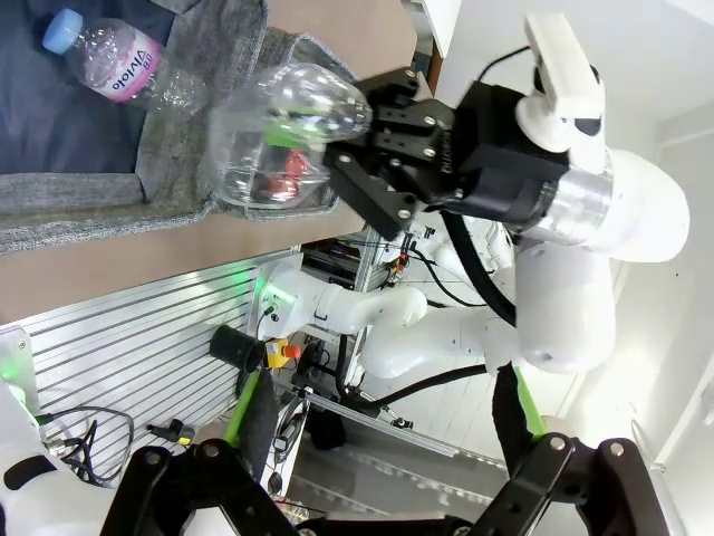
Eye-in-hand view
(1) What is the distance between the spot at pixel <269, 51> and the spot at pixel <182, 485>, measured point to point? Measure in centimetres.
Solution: Around 40.9 cm.
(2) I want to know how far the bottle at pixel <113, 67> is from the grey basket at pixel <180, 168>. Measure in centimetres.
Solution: Around 14.3 cm.
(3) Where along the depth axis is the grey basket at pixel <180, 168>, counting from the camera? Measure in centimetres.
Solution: Around 36.1 cm.
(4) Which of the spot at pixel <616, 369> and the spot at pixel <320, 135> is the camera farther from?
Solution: The spot at pixel <616, 369>.
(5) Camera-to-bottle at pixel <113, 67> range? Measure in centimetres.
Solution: Around 22.5 cm.
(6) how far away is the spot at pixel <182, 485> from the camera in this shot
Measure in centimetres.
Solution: Around 9.0 cm.
